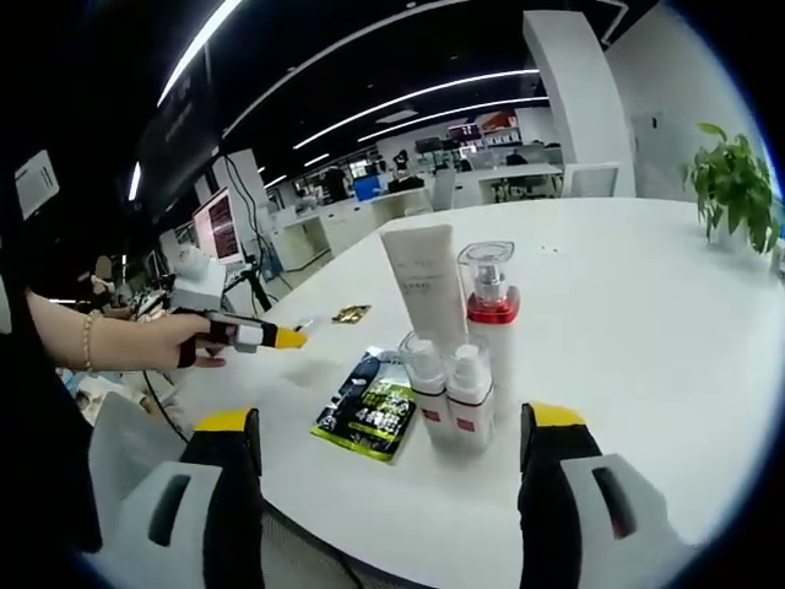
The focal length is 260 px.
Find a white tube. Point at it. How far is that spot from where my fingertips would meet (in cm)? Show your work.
Where the fingertips would meet: pixel (410, 401), depth ≈ 12.8 cm
White tube: pixel (426, 286), depth ≈ 20.3 cm
Ahead = object depth - fingertip depth = 20.3 - 12.8 = 7.5 cm
Right of the fingertips ≈ 1.8 cm
Down from the fingertips ≈ -6.3 cm
Total distance = √(ahead² + right² + down²) = √(7.5² + 1.8² + (-6.3)²) = 10.0 cm
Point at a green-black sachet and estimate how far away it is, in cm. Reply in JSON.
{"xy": [366, 410], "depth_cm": 28.4}
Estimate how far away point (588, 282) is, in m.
0.35
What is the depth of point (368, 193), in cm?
289.5
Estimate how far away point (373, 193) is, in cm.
288.6
